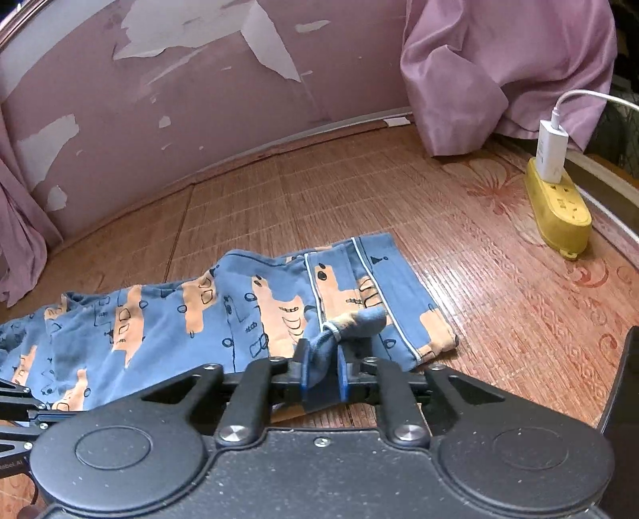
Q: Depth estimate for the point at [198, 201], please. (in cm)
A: The camera is 43.0 centimetres from the point at [198, 201].
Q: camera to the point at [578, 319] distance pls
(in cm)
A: About 16.6 centimetres from the camera.
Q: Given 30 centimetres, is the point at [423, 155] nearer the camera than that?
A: No
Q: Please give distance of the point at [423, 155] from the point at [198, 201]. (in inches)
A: Approximately 13.7 inches.
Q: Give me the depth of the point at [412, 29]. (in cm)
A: The depth is 37.1 centimetres.
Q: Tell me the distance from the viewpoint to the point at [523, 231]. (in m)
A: Depth: 0.244 metres.
